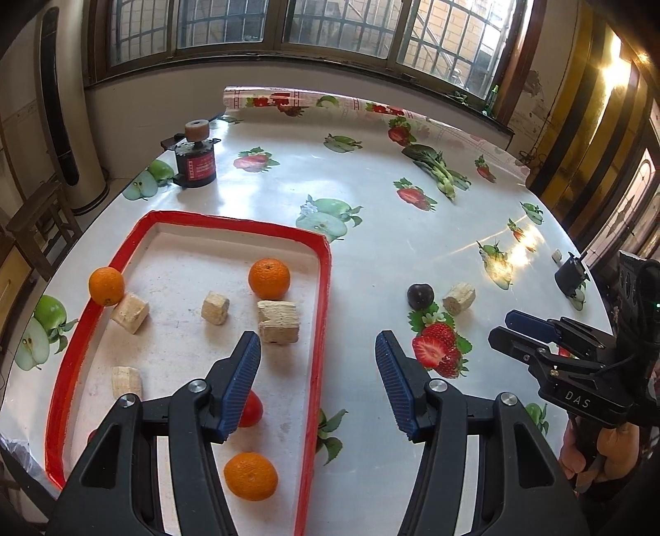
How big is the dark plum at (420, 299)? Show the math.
Real size ≈ 2.6 cm
Opposite edges: (420, 283), (420, 310)
Size in pixels = 310 − 283 = 27 px
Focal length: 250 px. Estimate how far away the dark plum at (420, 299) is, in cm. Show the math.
Depth = focal length × real size ÷ size in pixels = 250 × 2.6 ÷ 27 = 24.1 cm
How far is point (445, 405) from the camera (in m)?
0.07
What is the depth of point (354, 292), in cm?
24.9
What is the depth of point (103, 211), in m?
0.23
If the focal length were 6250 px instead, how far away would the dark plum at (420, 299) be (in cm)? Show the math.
Depth = focal length × real size ÷ size in pixels = 6250 × 2.6 ÷ 27 = 601.9 cm
